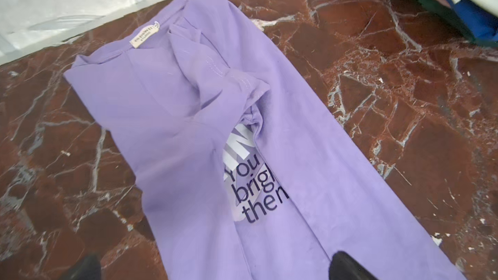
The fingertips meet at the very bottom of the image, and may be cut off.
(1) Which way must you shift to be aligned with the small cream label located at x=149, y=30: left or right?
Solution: Left
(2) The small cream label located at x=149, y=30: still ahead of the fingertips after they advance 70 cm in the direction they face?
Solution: No
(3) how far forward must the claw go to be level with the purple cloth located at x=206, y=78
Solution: 19.7 cm
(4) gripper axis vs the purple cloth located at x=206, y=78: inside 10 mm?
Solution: No
